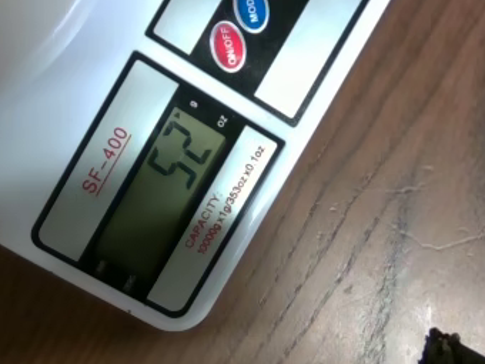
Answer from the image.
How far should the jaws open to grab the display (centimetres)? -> Roughly 1.9 centimetres.
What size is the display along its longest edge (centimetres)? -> Roughly 5.3 centimetres.
